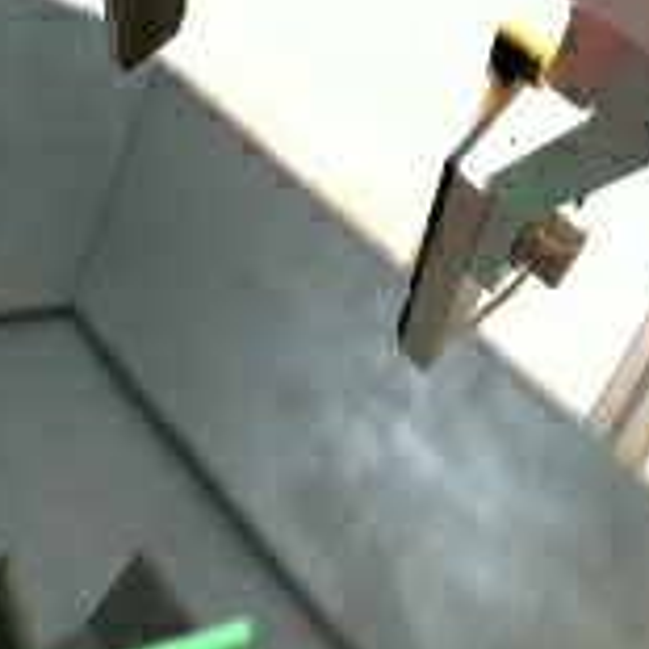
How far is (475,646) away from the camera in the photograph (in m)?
0.431

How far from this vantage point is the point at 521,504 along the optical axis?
46.8cm

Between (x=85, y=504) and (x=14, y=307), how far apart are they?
15.0cm

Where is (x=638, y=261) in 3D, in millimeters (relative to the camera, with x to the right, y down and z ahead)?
(248, -38, 561)

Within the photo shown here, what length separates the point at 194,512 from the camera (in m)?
0.446

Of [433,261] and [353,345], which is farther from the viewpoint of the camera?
[353,345]

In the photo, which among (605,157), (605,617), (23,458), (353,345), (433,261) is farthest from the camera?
(353,345)

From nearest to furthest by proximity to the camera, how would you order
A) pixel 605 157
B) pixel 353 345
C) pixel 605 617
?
pixel 605 157 → pixel 605 617 → pixel 353 345

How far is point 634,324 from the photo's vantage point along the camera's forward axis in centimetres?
56.5

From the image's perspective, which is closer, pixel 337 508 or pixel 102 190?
pixel 337 508

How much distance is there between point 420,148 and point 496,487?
258 mm

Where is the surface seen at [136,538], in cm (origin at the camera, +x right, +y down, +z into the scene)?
(-11.7, 10.0, 39.8)

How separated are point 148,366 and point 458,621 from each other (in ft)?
0.846

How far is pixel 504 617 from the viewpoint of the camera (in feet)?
1.438

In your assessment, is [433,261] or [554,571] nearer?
[433,261]

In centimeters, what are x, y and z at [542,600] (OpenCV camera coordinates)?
(13.6, 13.1, 44.3)

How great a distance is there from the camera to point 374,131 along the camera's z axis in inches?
25.02

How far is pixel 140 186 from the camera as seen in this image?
0.569 metres

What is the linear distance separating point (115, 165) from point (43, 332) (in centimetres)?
14.5

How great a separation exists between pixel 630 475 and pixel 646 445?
0.199 ft

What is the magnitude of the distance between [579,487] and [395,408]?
0.127 m

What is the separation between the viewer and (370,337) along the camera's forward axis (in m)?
0.515

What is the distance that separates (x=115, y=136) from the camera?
57.6 cm
